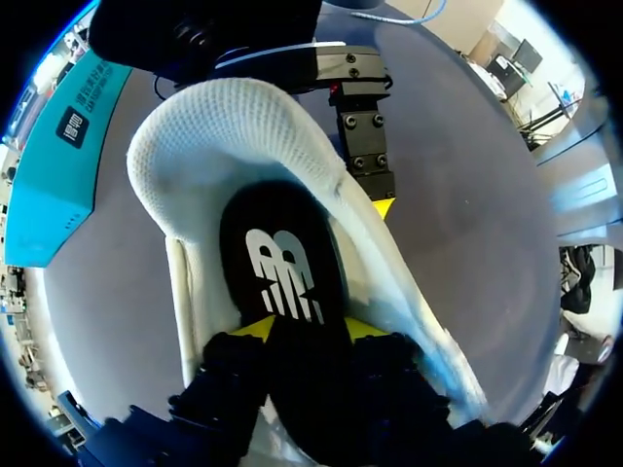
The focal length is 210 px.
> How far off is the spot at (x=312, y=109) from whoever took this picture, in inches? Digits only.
6.3
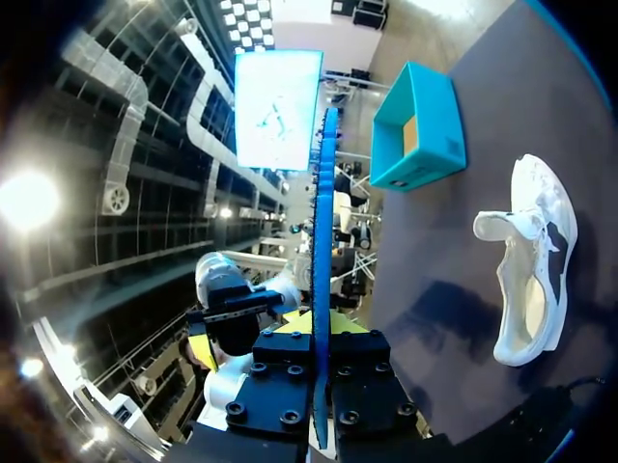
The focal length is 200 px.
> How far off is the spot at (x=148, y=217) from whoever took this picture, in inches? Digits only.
117.6
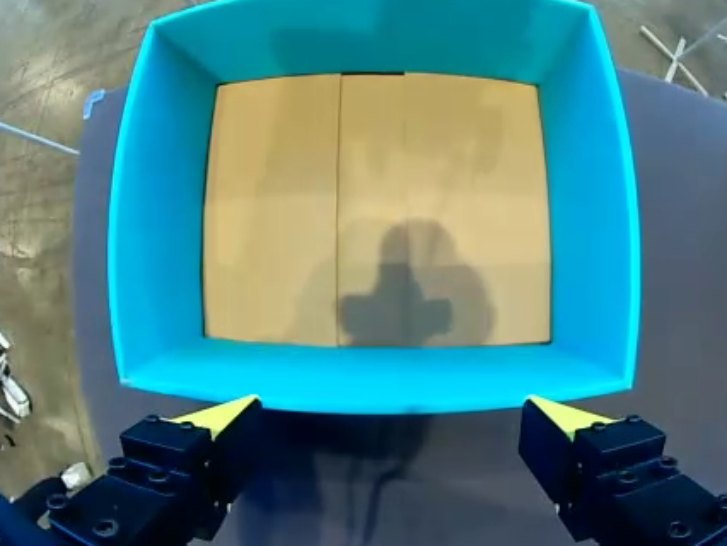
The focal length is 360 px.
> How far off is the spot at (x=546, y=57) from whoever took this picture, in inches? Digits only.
10.5
